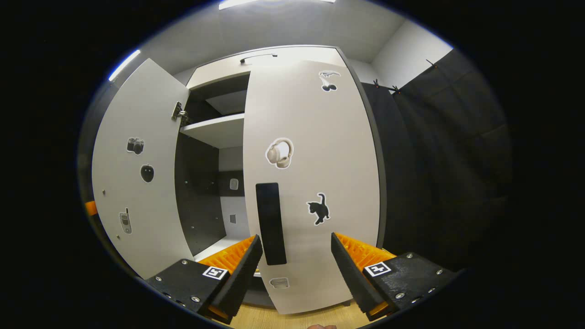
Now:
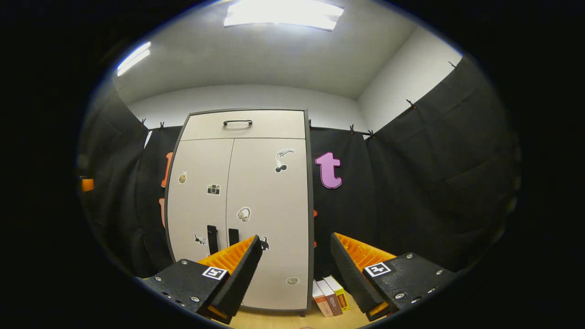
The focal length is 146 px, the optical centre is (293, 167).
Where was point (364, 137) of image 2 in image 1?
[390, 92]
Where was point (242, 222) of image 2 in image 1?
[279, 168]
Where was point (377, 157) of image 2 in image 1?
[408, 111]
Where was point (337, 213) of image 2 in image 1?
hidden
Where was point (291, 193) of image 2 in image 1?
[350, 121]
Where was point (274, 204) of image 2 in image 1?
[330, 136]
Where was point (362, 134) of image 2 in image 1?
[388, 89]
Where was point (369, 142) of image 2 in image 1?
[396, 97]
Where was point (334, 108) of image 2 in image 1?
hidden
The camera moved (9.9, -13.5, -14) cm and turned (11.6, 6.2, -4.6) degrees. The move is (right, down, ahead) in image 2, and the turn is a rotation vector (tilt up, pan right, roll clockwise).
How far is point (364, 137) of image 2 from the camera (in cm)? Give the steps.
In image 1: (390, 92)
Lens distortion: too large to triangulate
Depth ≈ 121.4 cm
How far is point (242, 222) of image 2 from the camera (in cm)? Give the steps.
In image 1: (279, 168)
Lens distortion: too large to triangulate
Depth ≈ 39.1 cm
